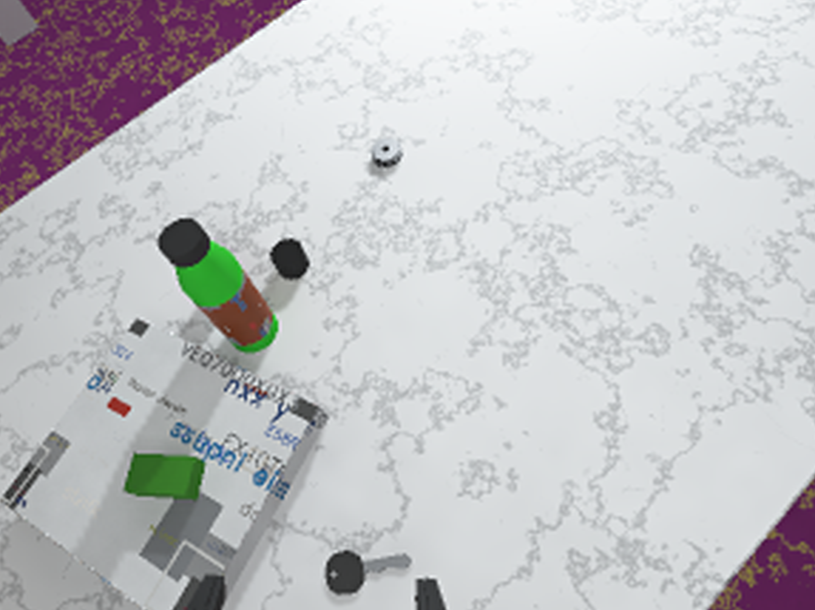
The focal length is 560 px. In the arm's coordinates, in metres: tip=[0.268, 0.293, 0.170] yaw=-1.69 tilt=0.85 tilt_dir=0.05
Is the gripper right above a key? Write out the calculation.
Key: at (356, 571)
Where the gripper would land if lowered straight down: (419, 605)
Offset right in the image ≈ -0.040 m
Offset up in the image ≈ 0.019 m
Image right, in the arm's axes = (cos(yaw), sin(yaw)) = (cos(-1.69), sin(-1.69)) = (-0.119, -0.993)
Image up, in the arm's axes = (-sin(yaw), cos(yaw)) = (0.993, -0.119)
Move = offset right × image right + offset up × image up = -0.040 × (-0.119, -0.993) + 0.019 × (0.993, -0.119) = (0.024, 0.037) m
Goal = tip + move = (0.268, 0.293) + (0.024, 0.037) = (0.292, 0.330) m
Length of the move = √(0.024² + 0.037²) = 0.044 m
Lined up (within 0.02 m)? 0.044 ≥ 0.02, so no
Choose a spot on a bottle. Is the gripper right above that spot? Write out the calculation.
Bottle: at (220, 285)
Where the gripper would land if lowered straight down: (419, 605)
Offset right in the image ≈ -0.118 m
Offset up in the image ≈ 0.188 m
Image right, in the arm's axes = (cos(yaw), sin(yaw)) = (cos(-1.69), sin(-1.69)) = (-0.119, -0.993)
Image up, in the arm's axes = (-sin(yaw), cos(yaw)) = (0.993, -0.119)
Move = offset right × image right + offset up × image up = -0.118 × (-0.119, -0.993) + 0.188 × (0.993, -0.119) = (0.201, 0.095) m
Goal = tip + move = (0.268, 0.293) + (0.201, 0.095) = (0.469, 0.388) m
Length of the move = √(0.201² + 0.095²) = 0.222 m
Lined up (within 0.02 m)? 0.222 ≥ 0.02, so no
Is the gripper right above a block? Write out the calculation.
Block: at (166, 475)
Where the gripper would land if lowered straight down: (419, 605)
Offset right in the image ≈ -0.162 m
Offset up in the image ≈ 0.074 m
Image right, in the arm's axes = (cos(yaw), sin(yaw)) = (cos(-1.69), sin(-1.69)) = (-0.119, -0.993)
Image up, in the arm's axes = (-sin(yaw), cos(yaw)) = (0.993, -0.119)
Move = offset right × image right + offset up × image up = -0.162 × (-0.119, -0.993) + 0.074 × (0.993, -0.119) = (0.093, 0.152) m
Goal = tip + move = (0.268, 0.293) + (0.093, 0.152) = (0.361, 0.445) m
Length of the move = √(0.093² + 0.152²) = 0.178 m
Lined up (within 0.02 m)? 0.178 ≥ 0.02, so no
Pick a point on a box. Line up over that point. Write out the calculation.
Box: at (183, 418)
Where the gripper would land if lowered straight down: (419, 605)
Offset right in the image ≈ -0.166 m
Offset up in the image ≈ 0.119 m
Image right, in the arm's axes = (cos(yaw), sin(yaw)) = (cos(-1.69), sin(-1.69)) = (-0.119, -0.993)
Image up, in the arm's axes = (-sin(yaw), cos(yaw)) = (0.993, -0.119)
Move = offset right × image right + offset up × image up = -0.166 × (-0.119, -0.993) + 0.119 × (0.993, -0.119) = (0.138, 0.151) m
Goal = tip + move = (0.268, 0.293) + (0.138, 0.151) = (0.406, 0.444) m
Length of the move = √(0.138² + 0.151²) = 0.205 m
Lined up before the move (within 0.02 m)? 0.205 ≥ 0.02, so no
